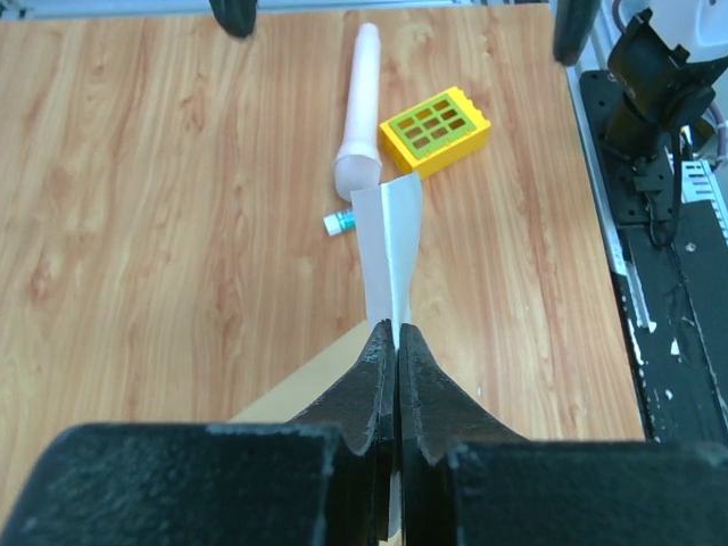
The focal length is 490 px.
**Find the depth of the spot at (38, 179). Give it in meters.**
0.550 meters

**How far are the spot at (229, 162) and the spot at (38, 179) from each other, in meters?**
0.204 meters

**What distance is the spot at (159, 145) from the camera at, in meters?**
0.557 meters

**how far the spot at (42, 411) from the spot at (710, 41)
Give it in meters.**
0.629 meters

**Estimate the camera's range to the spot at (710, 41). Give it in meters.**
0.356 meters

